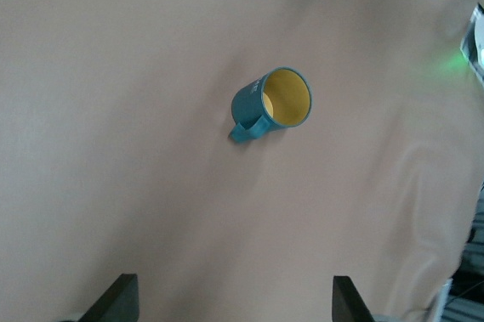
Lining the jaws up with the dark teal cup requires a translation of 3.6 cm right and 11.4 cm up.
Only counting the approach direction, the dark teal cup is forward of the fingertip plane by 34.4 cm.
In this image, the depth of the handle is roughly 46.4 cm.
